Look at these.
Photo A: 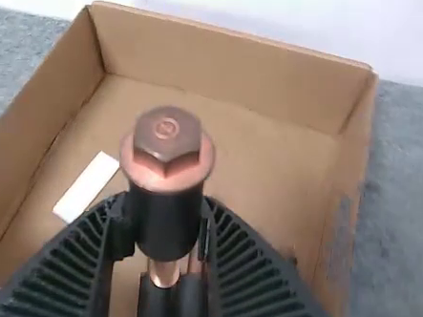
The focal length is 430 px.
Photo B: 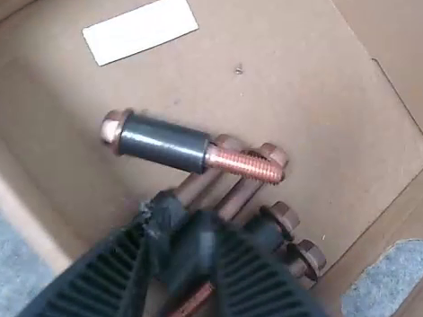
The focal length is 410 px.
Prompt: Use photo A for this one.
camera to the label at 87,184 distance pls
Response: 27.9 cm

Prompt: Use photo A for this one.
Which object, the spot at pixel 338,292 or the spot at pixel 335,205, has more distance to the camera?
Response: The spot at pixel 335,205

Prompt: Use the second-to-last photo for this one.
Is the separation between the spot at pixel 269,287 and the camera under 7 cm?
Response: No

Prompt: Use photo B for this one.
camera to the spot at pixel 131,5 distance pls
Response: 18.0 cm

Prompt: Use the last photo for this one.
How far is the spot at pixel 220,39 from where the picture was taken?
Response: 19.4 cm

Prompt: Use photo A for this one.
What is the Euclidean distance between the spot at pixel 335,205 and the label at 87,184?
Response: 15.4 cm

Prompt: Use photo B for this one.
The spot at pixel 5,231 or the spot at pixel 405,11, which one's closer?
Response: The spot at pixel 5,231

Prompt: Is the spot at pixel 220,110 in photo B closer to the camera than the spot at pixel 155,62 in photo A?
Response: Yes

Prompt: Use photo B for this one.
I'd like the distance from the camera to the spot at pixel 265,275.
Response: 10.0 cm

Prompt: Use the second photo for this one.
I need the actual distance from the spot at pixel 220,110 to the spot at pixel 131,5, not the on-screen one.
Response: 6.2 cm

